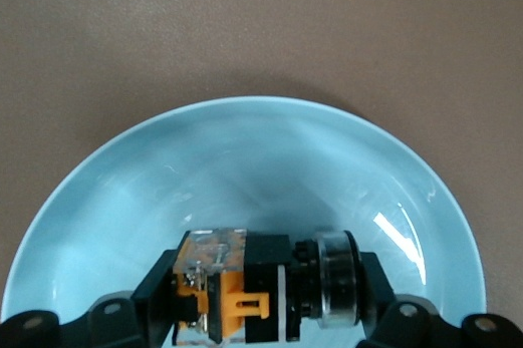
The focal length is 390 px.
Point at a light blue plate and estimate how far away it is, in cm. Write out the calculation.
Position in the image: (281, 164)
Opposite edges: (41, 208), (461, 211)
Apparent size = √((461 − 41)² + (211 − 208)²) = 420 px
True size ≈ 15.9 cm
Distance from the camera = focal length × true size / apparent size = 390 × 15.9 / 420 = 14.8 cm
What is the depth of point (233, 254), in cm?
14.0
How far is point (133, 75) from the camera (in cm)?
15.3
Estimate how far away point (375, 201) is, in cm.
16.2
